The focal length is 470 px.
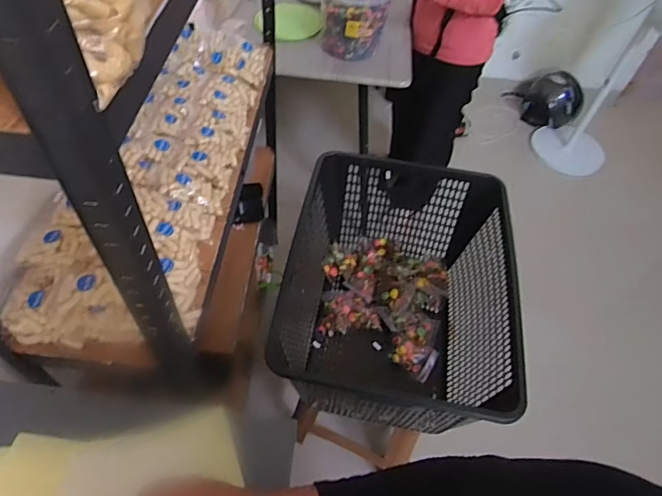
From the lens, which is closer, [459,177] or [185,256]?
[185,256]

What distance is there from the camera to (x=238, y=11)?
1437 millimetres

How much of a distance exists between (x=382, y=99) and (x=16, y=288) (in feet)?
5.928

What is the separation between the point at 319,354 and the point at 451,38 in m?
0.944

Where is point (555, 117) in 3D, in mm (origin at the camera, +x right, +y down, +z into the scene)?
(940, -552, 2025)

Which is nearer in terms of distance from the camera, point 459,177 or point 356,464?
point 459,177

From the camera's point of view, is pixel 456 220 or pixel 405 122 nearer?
pixel 456 220

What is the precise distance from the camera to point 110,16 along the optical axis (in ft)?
1.077

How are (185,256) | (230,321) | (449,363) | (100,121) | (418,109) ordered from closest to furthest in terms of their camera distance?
(100,121) < (185,256) < (449,363) < (230,321) < (418,109)

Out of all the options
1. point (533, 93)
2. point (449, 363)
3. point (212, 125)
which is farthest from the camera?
point (533, 93)

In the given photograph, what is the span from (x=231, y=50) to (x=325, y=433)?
3.240 ft

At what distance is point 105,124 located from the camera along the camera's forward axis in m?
0.356

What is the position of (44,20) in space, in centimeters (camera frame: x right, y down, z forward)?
(-17.4, -13.9, 27.4)

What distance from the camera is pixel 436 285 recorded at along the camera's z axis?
114.5 cm

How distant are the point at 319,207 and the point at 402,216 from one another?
0.219 metres

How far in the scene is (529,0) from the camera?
1.812 metres

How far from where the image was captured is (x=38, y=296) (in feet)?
2.182

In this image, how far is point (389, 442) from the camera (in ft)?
4.042

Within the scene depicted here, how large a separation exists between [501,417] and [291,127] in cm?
183.0

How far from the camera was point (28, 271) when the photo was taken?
2.322ft

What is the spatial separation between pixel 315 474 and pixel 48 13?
1.221 metres

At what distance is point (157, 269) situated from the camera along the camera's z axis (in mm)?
507

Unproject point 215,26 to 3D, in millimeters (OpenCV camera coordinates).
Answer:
(-323, -624, 1289)
